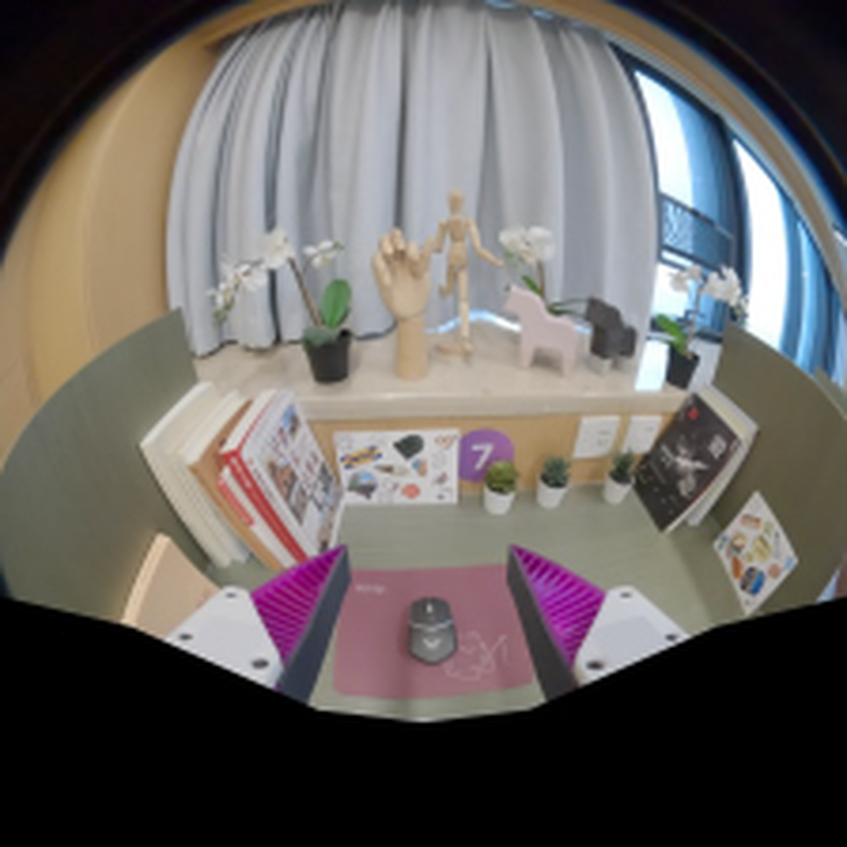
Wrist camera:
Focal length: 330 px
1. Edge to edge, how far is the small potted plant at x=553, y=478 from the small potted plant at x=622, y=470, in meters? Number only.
0.09
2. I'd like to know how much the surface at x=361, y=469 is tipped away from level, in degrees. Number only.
81
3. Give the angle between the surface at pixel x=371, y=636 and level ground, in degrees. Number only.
0
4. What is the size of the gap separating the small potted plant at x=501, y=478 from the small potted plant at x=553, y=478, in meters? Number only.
0.04
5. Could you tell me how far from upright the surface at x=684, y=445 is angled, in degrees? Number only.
28
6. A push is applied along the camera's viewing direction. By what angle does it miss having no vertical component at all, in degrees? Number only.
32
